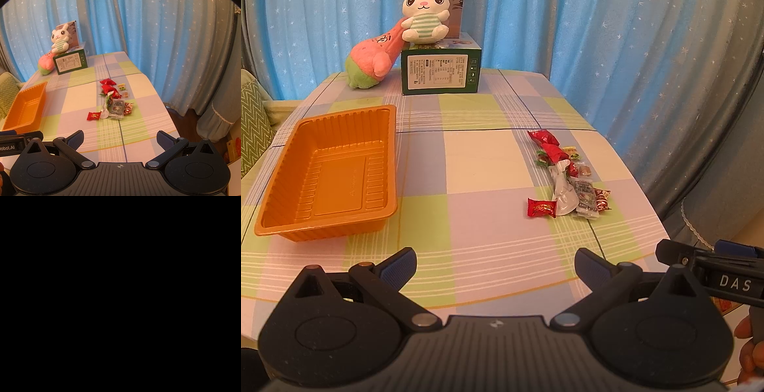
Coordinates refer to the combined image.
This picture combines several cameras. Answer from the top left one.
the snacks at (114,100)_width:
47mm
